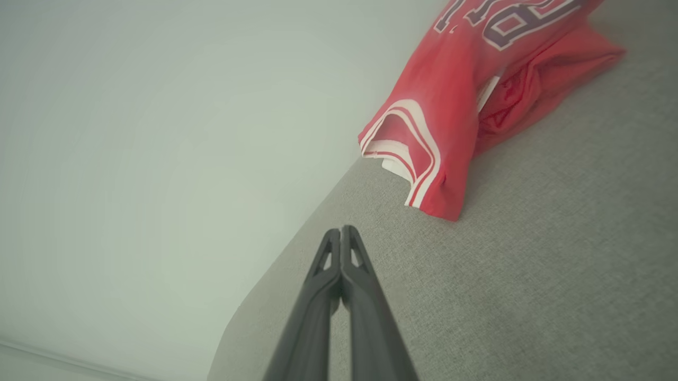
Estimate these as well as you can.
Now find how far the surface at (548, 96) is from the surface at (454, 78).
They're about 73 mm apart.
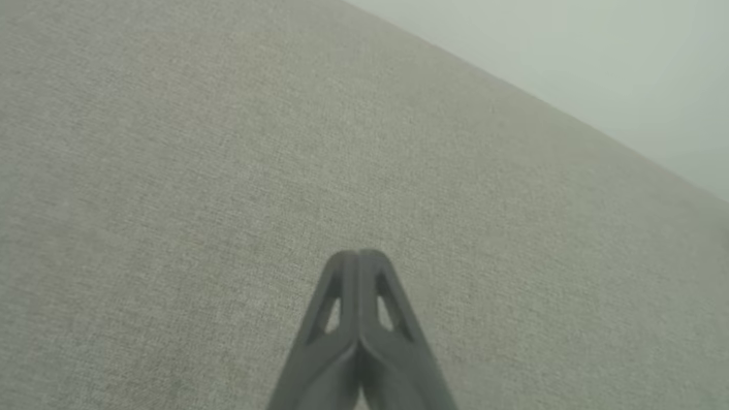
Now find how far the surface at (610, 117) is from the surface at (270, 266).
They're about 647 mm apart.
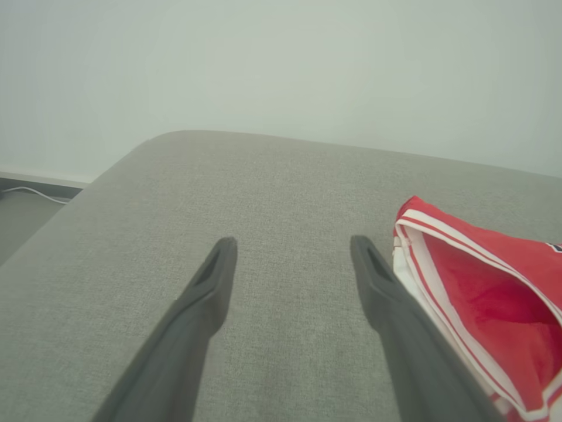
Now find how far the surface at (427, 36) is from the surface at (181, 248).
They're about 581 mm apart.
